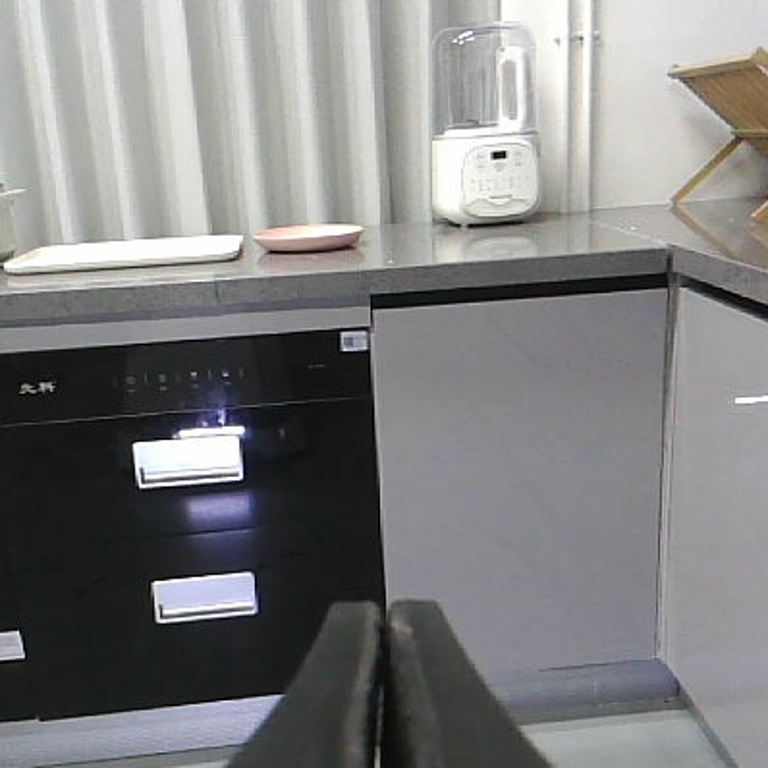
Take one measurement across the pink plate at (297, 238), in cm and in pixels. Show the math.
Real size ≈ 17.8 cm
Endpoints: (255, 238), (357, 238)
Apparent size = 357 - 255 = 102 px
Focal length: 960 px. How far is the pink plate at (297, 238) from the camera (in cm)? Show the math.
Distance = focal length * real size / apparent size = 960 * 17.8 / 102 = 167.5 cm
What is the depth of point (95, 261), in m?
1.598
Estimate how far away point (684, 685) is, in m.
1.579
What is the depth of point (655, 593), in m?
1.660
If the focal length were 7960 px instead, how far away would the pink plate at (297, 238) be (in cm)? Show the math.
Distance = focal length * real size / apparent size = 7960 * 17.8 / 102 = 1389.1 cm
